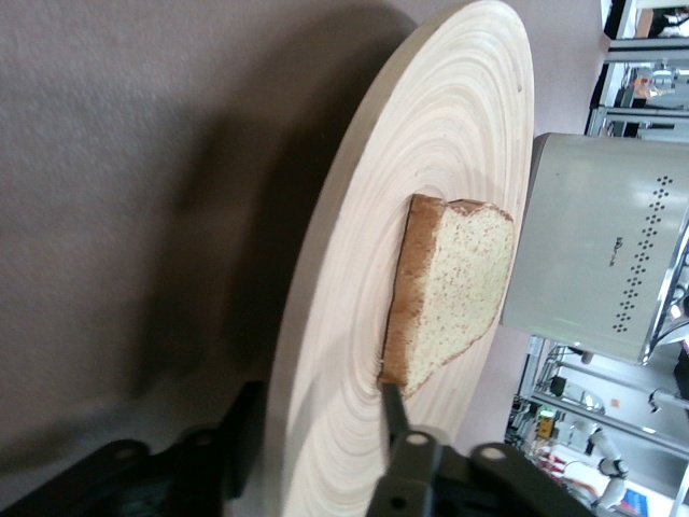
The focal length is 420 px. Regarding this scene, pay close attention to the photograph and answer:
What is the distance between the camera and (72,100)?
3.60 inches

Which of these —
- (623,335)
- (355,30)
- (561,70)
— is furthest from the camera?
(561,70)

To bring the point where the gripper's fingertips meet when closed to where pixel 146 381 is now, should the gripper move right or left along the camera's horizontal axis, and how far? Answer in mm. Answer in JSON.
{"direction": "left", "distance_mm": 51}

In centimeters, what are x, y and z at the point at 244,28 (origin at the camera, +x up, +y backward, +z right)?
(7.1, -12.5, -3.1)

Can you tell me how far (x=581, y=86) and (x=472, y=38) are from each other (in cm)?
76.7

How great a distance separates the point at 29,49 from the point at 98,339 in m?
0.069

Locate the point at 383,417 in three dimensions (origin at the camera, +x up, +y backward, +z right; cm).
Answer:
(-5.7, -15.4, 1.3)

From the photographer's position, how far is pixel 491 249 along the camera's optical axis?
285 millimetres

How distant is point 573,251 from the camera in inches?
18.48

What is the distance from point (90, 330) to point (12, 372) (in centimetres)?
1.8

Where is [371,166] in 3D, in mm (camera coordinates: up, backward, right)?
(27, -115, 7)

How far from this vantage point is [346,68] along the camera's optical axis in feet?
0.562

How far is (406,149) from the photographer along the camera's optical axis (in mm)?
189

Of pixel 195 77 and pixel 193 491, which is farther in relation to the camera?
pixel 195 77

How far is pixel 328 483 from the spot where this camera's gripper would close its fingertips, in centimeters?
5.5

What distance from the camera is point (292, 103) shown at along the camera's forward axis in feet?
0.492

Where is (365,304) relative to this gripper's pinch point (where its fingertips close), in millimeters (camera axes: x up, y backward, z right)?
(42, -45, 19)

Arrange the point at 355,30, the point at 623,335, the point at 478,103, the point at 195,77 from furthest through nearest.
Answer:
the point at 623,335
the point at 478,103
the point at 355,30
the point at 195,77

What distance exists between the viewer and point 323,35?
155 millimetres

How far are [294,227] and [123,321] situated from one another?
74mm

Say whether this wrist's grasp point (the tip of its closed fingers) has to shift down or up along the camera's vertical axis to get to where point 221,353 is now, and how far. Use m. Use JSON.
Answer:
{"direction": "up", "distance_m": 0.030}

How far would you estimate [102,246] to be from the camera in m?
0.105

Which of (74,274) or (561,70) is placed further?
(561,70)

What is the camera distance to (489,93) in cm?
23.1

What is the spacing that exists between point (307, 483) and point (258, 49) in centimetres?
16.4

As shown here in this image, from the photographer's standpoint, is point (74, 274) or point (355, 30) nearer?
point (74, 274)

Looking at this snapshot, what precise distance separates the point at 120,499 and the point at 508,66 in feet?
0.828
